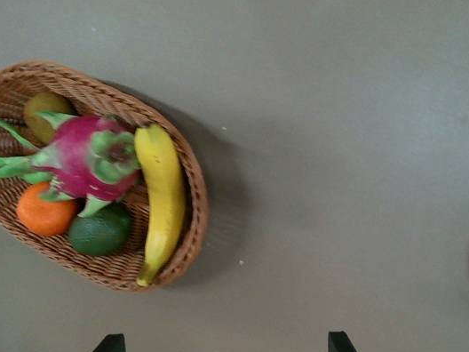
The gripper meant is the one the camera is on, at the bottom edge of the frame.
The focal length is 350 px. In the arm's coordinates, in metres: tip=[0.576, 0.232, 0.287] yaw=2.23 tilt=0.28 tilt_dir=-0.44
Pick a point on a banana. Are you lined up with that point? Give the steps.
Banana: at (157, 158)
Where the gripper would land: (295, 207)
Offset right in the image ≈ -0.130 m
Offset up in the image ≈ 0.069 m
Image right, in the arm's axes = (cos(yaw), sin(yaw)) = (cos(2.23), sin(2.23)) = (-0.612, 0.790)
Image up, in the arm's axes = (-sin(yaw), cos(yaw)) = (-0.790, -0.612)
Move = offset right × image right + offset up × image up = -0.130 × (-0.612, 0.790) + 0.069 × (-0.790, -0.612) = (0.025, -0.145) m
Goal = tip + move = (0.576, 0.232) + (0.025, -0.145) = (0.601, 0.087) m
Distance to move = √(0.025² + (-0.145)²) = 0.147 m
Lined up (within 0.02 m)? 0.147 ≥ 0.02, so no
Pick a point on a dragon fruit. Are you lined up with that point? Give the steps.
Dragon fruit: at (89, 163)
Where the gripper would land: (295, 207)
Offset right in the image ≈ -0.198 m
Offset up in the image ≈ 0.066 m
Image right, in the arm's axes = (cos(yaw), sin(yaw)) = (cos(2.23), sin(2.23)) = (-0.612, 0.790)
Image up, in the arm's axes = (-sin(yaw), cos(yaw)) = (-0.790, -0.612)
Move = offset right × image right + offset up × image up = -0.198 × (-0.612, 0.790) + 0.066 × (-0.790, -0.612) = (0.069, -0.197) m
Goal = tip + move = (0.576, 0.232) + (0.069, -0.197) = (0.645, 0.035) m
Distance to move = √(0.069² + (-0.197)²) = 0.209 m
Lined up (within 0.02 m)? 0.209 ≥ 0.02, so no
